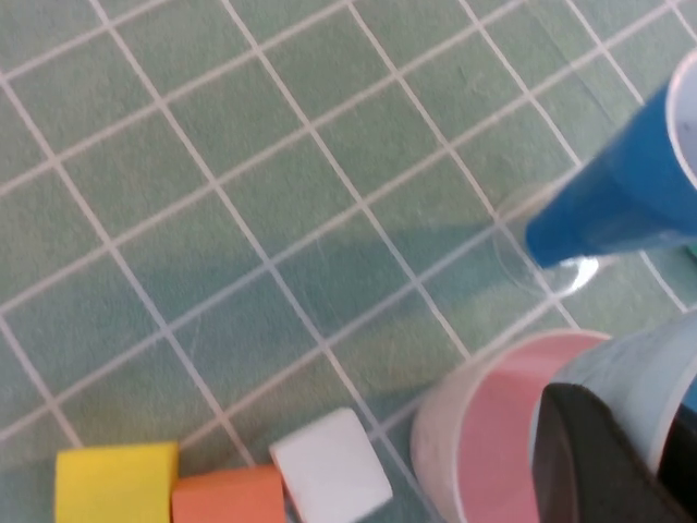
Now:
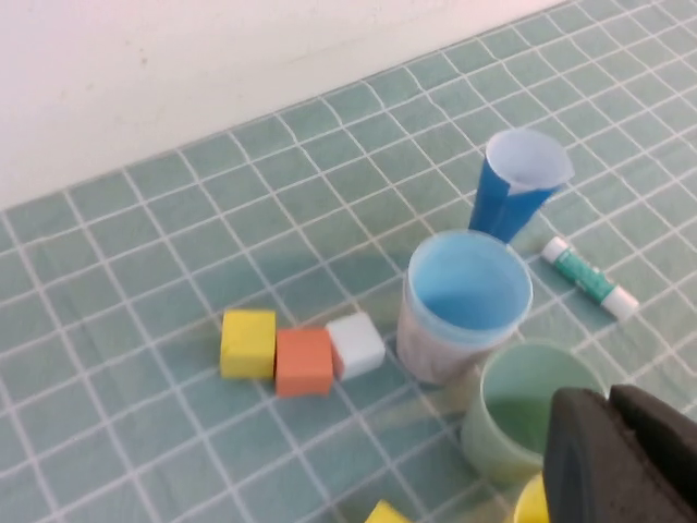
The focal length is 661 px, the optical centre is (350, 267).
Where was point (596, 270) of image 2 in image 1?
out of view
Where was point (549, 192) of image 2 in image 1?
out of view
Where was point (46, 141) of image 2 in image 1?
out of view
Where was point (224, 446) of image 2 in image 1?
out of view
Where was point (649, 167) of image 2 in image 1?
out of view
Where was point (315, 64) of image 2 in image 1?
out of view
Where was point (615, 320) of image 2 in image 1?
out of view
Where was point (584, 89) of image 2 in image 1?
out of view
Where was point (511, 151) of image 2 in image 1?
out of view
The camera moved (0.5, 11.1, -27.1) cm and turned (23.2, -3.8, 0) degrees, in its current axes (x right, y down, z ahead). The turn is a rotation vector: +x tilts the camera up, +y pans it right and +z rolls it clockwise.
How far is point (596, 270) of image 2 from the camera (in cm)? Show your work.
In image 1: out of view, so can't triangulate
Estimated depth ≈ 53.2 cm
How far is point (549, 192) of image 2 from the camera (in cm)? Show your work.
In image 1: out of view, so can't triangulate
Estimated depth ≈ 43.1 cm
